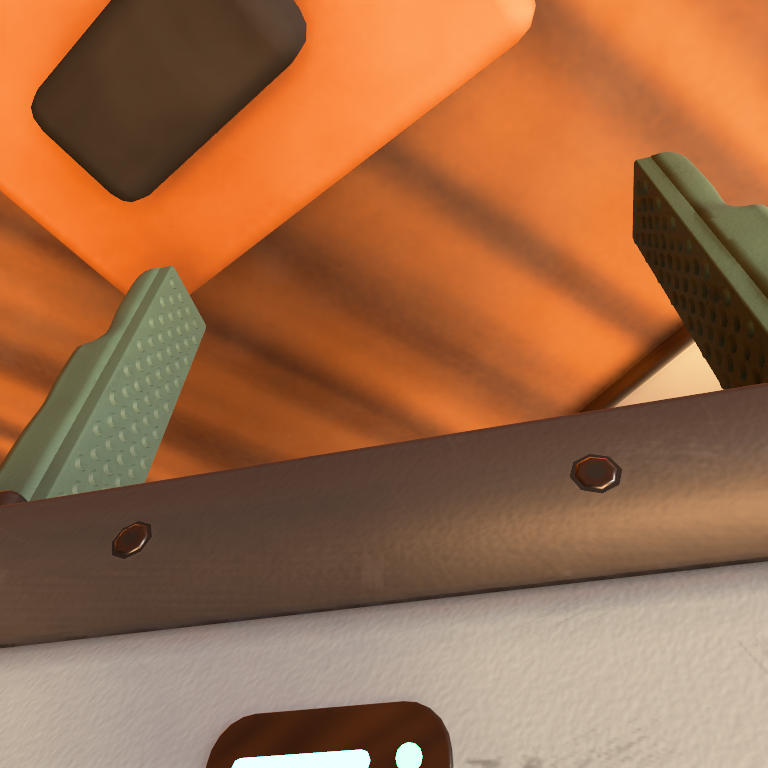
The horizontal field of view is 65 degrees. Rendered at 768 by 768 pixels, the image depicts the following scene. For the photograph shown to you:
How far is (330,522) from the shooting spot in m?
0.063

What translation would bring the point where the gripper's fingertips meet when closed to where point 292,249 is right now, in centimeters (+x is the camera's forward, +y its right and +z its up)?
(5.4, -3.4, 1.3)

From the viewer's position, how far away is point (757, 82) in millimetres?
162

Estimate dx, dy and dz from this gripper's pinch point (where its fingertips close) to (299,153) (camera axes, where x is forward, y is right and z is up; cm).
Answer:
(0.2, -2.4, 2.5)

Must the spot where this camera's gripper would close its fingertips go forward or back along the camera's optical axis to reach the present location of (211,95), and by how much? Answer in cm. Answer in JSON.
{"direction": "back", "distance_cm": 2.5}

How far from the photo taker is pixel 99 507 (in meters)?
0.073

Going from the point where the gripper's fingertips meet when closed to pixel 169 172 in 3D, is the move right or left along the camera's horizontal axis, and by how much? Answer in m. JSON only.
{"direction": "left", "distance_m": 0.053}

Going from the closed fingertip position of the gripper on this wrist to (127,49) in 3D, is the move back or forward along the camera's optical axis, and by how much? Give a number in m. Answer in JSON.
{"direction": "back", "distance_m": 0.029}

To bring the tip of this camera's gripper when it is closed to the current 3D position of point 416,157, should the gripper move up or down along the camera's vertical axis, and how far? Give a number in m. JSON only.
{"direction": "up", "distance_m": 0.035}

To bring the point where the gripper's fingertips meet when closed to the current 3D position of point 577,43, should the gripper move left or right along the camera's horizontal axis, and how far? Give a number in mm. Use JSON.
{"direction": "right", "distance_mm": 47}

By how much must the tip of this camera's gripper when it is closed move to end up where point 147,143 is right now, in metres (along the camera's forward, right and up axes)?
(-0.017, -0.055, 0.020)

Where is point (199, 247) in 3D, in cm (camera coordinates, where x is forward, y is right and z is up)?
(17.1, -5.2, 3.8)

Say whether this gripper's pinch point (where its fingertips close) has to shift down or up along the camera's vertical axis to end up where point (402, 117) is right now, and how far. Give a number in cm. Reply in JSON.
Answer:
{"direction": "up", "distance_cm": 3.1}

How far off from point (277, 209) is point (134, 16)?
0.055 meters

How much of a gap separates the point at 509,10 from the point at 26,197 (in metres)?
0.132

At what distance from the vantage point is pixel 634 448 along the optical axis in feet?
0.198

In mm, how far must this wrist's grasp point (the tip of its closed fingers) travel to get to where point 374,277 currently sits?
60

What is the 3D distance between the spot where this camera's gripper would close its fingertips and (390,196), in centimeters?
4.7

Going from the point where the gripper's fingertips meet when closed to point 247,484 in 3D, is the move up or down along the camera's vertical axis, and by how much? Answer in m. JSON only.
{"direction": "down", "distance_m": 0.044}

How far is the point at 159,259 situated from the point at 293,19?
3.17 inches
